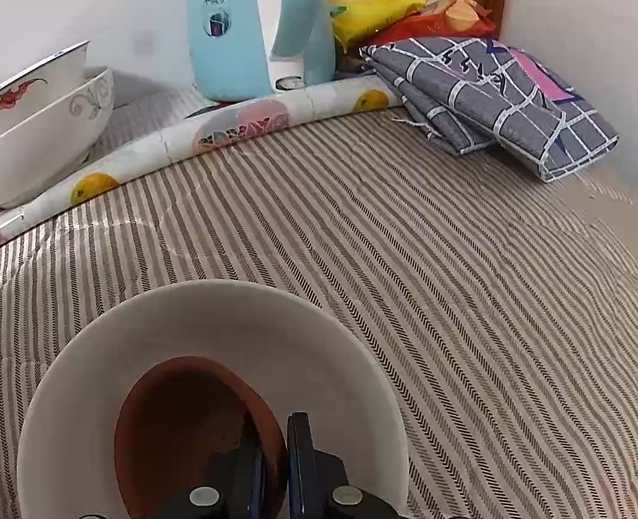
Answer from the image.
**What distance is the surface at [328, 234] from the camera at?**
~22.3 centimeters

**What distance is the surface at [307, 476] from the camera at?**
~7.9 centimeters

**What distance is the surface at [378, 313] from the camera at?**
~18.8 centimeters

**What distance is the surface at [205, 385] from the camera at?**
~11.1 centimeters

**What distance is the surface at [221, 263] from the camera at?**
~20.6 centimeters

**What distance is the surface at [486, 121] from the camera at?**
~25.5 centimeters

